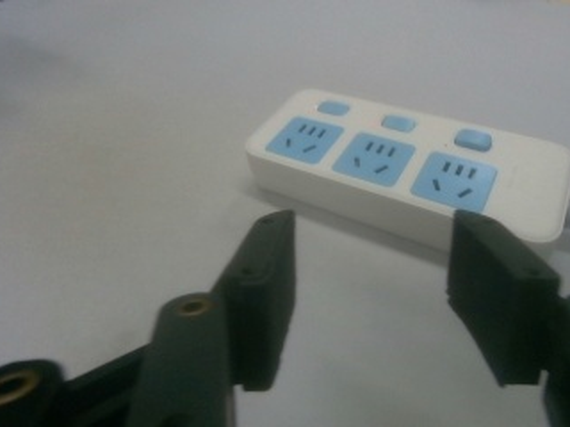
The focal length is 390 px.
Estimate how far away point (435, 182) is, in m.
0.185
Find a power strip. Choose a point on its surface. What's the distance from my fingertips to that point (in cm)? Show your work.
Where the fingertips would meet: pixel (370, 235), depth: about 11.2 cm
Power strip: pixel (390, 164), depth: about 19.6 cm
Forward = object depth - fingertip depth = 19.6 - 11.2 = 8.4 cm
Right of the fingertips: about 1.7 cm
Down from the fingertips: about -3.1 cm
Total distance = sqrt(forward^2 + right^2 + down^2) = sqrt(8.4^2 + 1.7^2 + (-3.1)^2) = 9.1 cm
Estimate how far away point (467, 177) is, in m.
0.186
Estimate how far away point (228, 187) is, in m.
0.237
